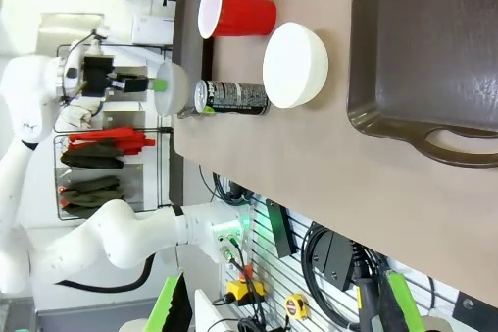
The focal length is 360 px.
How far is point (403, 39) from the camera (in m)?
0.334
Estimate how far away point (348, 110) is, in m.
0.380
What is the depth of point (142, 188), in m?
4.079
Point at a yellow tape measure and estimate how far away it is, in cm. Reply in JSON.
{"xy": [297, 309], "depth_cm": 77.6}
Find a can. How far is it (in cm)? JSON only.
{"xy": [214, 96], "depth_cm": 51.8}
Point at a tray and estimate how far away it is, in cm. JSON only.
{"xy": [475, 23], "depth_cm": 26.0}
